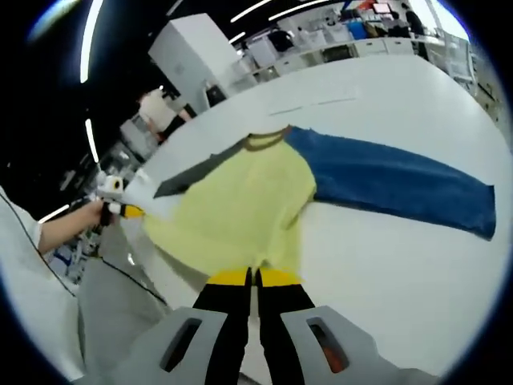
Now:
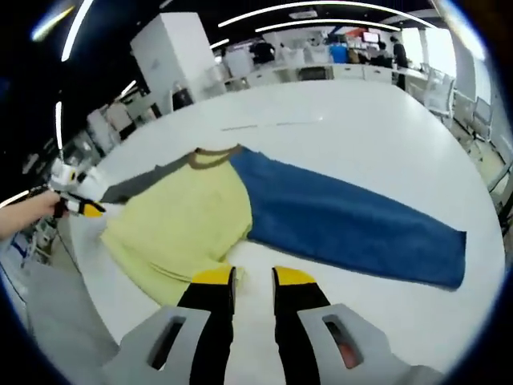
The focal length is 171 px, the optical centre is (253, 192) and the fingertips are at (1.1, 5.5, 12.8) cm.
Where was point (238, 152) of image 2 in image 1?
[290, 132]
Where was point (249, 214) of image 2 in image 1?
[312, 181]
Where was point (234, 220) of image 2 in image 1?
[300, 187]
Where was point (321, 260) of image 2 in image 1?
[380, 210]
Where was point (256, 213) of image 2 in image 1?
[318, 180]
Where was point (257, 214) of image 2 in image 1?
[319, 180]
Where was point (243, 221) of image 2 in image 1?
[308, 187]
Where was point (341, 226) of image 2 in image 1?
[391, 182]
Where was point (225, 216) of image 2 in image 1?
[291, 185]
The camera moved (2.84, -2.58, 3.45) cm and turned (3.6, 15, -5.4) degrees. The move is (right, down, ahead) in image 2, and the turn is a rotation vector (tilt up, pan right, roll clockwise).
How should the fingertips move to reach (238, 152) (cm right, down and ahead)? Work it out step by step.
Match in image 1: (290, 132)
Lens distortion: too large to triangulate
Depth ≈ 34.2 cm
Right of the camera ≈ -3.0 cm
Down from the camera ≈ -8.2 cm
From the fingertips = (right, down, depth) - fingertips = (-3.0, -8.2, 34.2) - (1.1, 5.5, 12.8) = (-4.1, -13.7, 21.4) cm
Would closing now pinch that exact spot? no
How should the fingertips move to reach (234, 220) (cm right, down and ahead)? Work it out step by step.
Match in image 1: (300, 187)
Lens distortion: too large to triangulate
Depth ≈ 21.9 cm
Right of the camera = (x - centre x) × depth / focal length = (234 - 253) × 21.9 / 171 = -2.4 cm
Down from the camera = (y - centre y) × depth / focal length = (220 - 192) × 21.9 / 171 = 3.6 cm
From the fingertips = (right, down, depth) - fingertips = (-2.4, 3.6, 21.9) - (1.1, 5.5, 12.8) = (-3.5, -1.9, 9.1) cm
Would closing now pinch that exact spot? no
